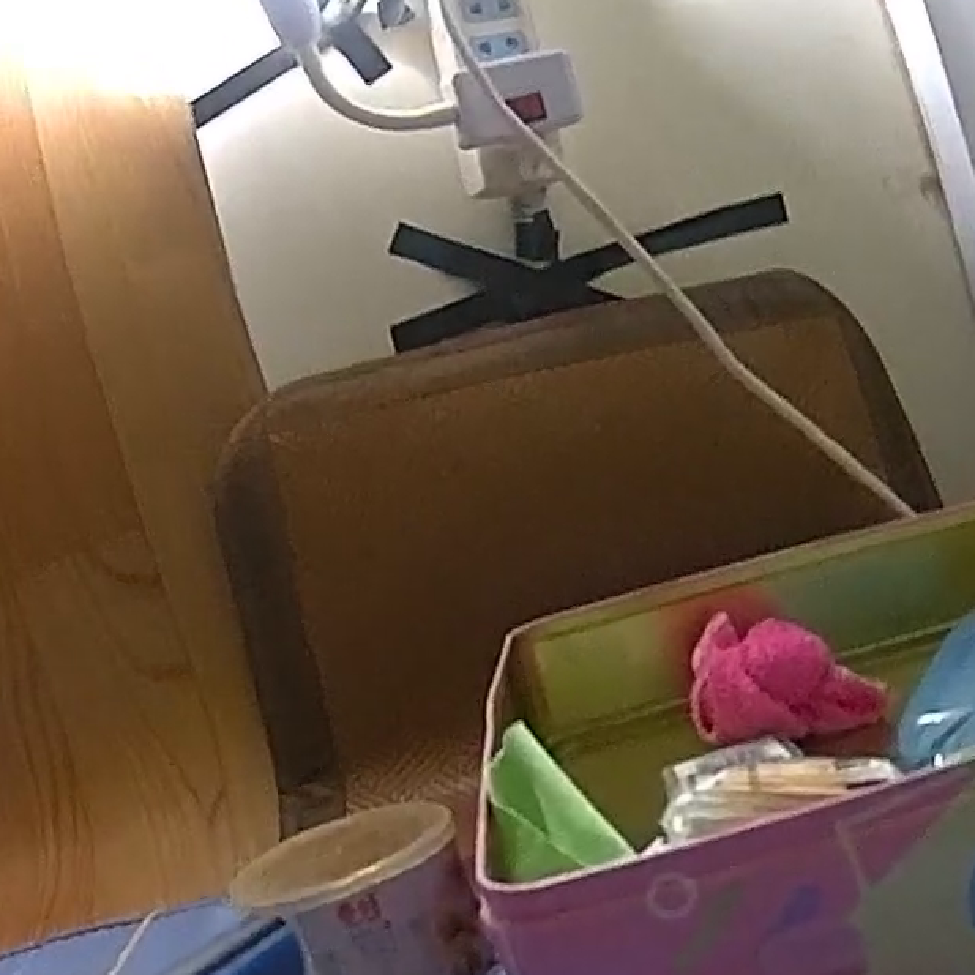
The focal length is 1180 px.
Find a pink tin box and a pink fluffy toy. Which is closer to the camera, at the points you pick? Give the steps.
Pink tin box: pixel (683, 966), depth ~ 28.3 cm
Pink fluffy toy: pixel (772, 682), depth ~ 48.8 cm
Depths: 28.3 < 48.8
Closer to the camera: pink tin box
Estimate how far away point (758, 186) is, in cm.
62.6
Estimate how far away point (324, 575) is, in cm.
58.1
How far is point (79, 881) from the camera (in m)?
0.582
